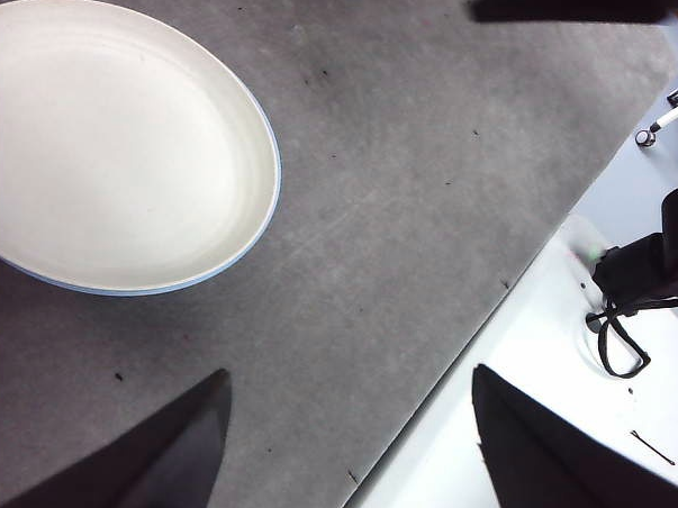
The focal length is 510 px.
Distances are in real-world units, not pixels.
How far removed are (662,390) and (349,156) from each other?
38.4cm

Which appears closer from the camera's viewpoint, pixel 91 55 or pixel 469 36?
pixel 91 55

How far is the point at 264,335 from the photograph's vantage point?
34.7 centimetres

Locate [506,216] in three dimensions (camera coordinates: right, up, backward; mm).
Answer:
(163, 37, -493)

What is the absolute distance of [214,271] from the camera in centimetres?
28.9

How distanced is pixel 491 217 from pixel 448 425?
20.3 cm

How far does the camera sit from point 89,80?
0.331m

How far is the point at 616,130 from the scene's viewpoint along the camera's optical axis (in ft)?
2.093

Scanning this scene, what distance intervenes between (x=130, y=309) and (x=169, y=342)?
1.19 inches

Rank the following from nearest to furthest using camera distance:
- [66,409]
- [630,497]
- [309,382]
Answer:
[630,497] < [66,409] < [309,382]

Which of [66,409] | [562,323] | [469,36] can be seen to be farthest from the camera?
[469,36]

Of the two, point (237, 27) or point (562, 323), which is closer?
point (237, 27)

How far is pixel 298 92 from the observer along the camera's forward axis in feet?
1.424

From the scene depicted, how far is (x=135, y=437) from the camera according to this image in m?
0.090

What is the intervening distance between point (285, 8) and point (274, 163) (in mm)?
200

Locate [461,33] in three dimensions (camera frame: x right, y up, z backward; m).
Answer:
(0.136, 0.246, -0.570)

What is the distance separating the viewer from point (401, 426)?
1.196 ft

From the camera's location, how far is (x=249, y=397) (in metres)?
0.327

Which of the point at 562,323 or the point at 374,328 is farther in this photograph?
the point at 562,323

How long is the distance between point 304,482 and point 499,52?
0.506 m

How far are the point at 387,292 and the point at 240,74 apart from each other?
0.691 ft

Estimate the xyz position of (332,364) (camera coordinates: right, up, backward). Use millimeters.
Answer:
(-5, -78, -360)

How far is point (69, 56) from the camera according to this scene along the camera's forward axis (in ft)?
1.064
